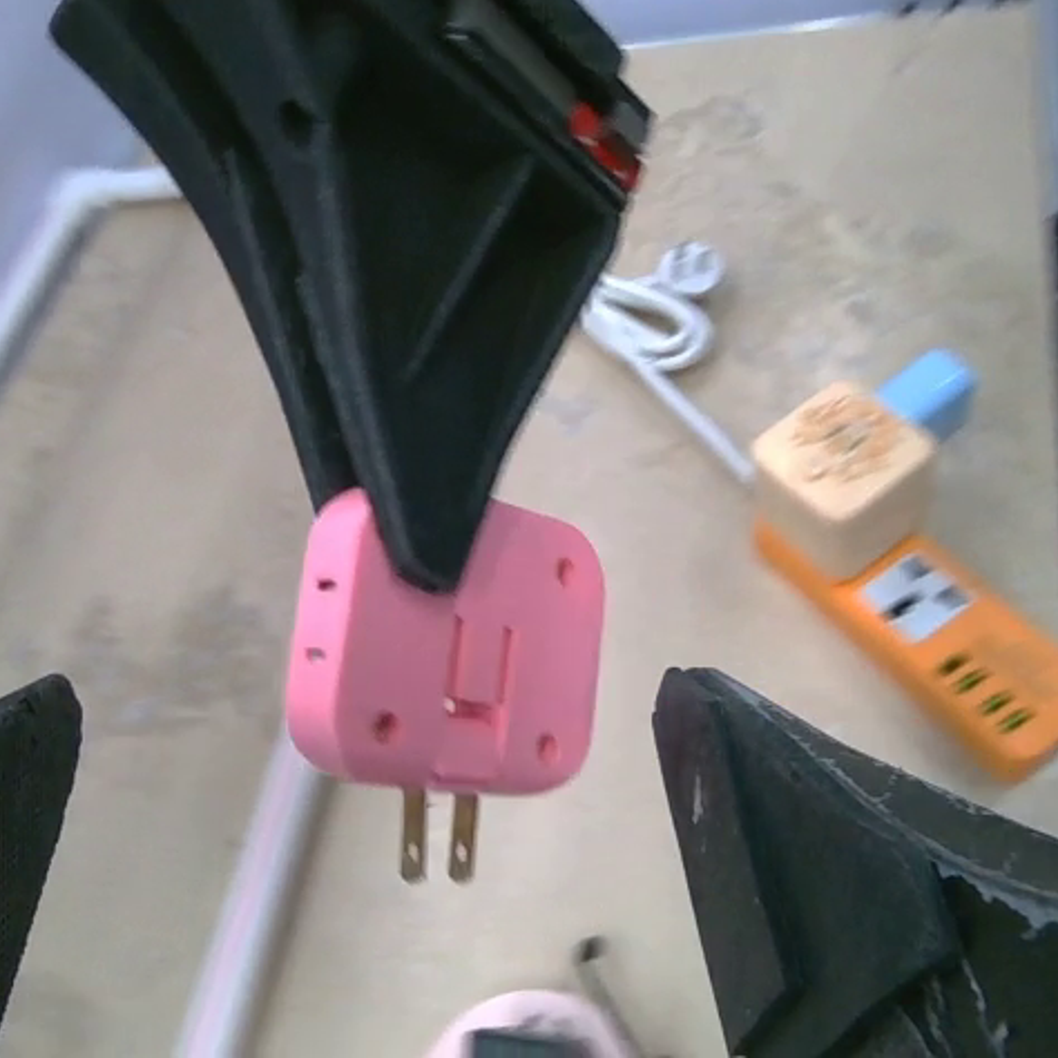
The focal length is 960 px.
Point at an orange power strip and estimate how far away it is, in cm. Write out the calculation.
Position in the image: (987, 672)
Edges: (884, 666), (969, 575)
Span in pixels = √((969 − 884)² + (666 − 575)²) = 125 px
Physical span ≈ 5.4 cm
Depth = focal length × physical span / span in pixels = 960 × 5.4 / 125 = 41.5 cm
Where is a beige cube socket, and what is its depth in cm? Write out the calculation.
Position in the image: (842, 456)
Edges: (778, 423), (912, 534)
Span in pixels = √((912 − 778)² + (534 − 423)²) = 174 px
Physical span ≈ 7.7 cm
Depth = focal length × physical span / span in pixels = 960 × 7.7 / 174 = 42.5 cm
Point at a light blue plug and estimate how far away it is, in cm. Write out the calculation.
Position in the image: (929, 389)
Edges: (908, 419), (963, 364)
Span in pixels = √((963 − 908)² + (419 − 364)²) = 78 px
Physical span ≈ 3.5 cm
Depth = focal length × physical span / span in pixels = 960 × 3.5 / 78 = 43.1 cm
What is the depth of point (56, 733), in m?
0.14
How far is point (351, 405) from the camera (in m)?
0.17
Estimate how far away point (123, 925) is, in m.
0.48
